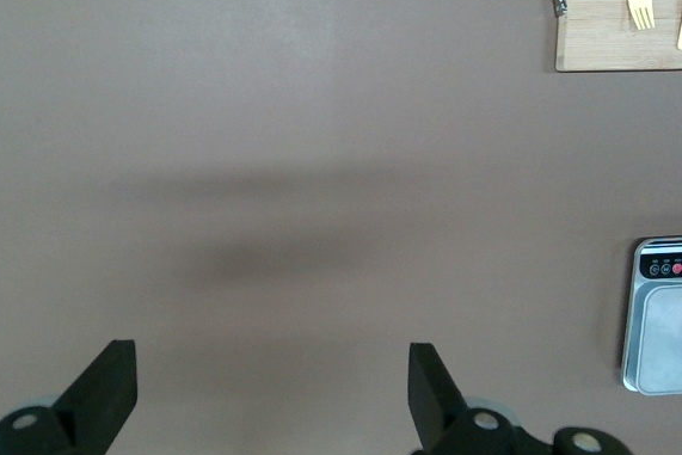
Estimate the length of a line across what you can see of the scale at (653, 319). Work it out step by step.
Real span ≈ 19.6 cm
Edges: (652, 239), (652, 394)
Span in pixels = 394 - 239 = 155 px
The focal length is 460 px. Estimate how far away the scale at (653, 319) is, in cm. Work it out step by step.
Depth = focal length * real span / span in pixels = 460 * 19.6 / 155 = 58.2 cm
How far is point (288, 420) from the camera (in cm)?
57.5
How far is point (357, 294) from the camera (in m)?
0.55
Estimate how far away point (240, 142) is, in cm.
50.6
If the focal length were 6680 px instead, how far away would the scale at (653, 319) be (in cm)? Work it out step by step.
Depth = focal length * real span / span in pixels = 6680 * 19.6 / 155 = 844.7 cm
